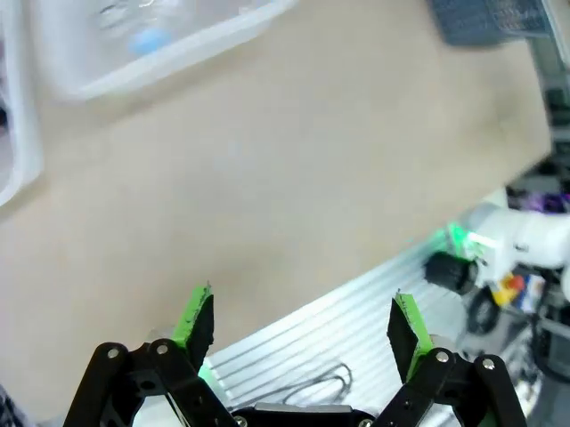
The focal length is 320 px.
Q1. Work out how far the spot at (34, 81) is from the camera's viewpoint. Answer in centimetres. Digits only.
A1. 27.8

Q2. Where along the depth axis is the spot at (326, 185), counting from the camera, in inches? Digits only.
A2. 16.0

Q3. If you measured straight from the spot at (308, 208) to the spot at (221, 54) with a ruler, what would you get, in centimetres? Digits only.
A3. 22.2

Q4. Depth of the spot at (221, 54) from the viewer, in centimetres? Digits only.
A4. 35.5

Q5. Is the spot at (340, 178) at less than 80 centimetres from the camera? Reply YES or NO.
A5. YES.

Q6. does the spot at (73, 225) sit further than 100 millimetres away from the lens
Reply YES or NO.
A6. YES.

